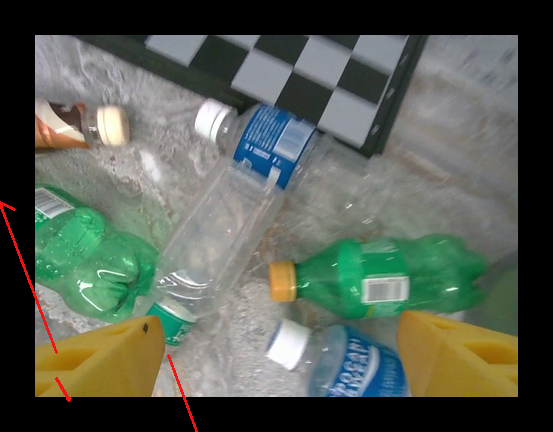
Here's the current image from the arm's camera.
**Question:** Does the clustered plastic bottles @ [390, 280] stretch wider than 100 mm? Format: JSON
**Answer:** {"value": false}

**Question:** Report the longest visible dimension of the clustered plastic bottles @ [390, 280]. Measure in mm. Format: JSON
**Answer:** {"value_mm": 156}

